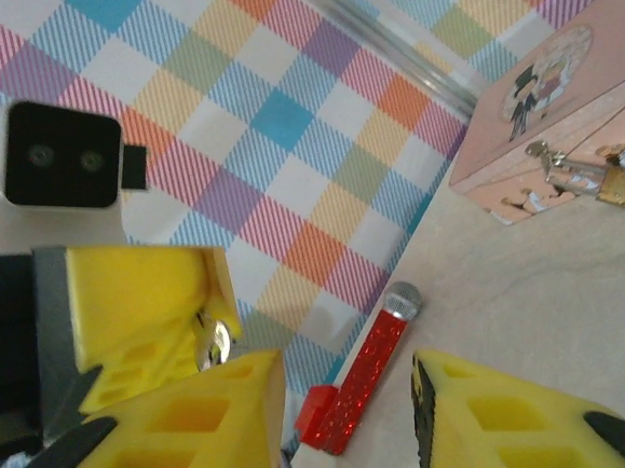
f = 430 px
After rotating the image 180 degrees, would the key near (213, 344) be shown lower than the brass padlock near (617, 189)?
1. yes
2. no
2
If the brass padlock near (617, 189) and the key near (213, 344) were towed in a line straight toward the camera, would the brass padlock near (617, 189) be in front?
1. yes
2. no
2
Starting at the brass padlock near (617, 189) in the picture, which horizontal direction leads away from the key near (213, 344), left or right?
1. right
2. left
1
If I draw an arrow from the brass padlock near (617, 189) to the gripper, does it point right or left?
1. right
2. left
2
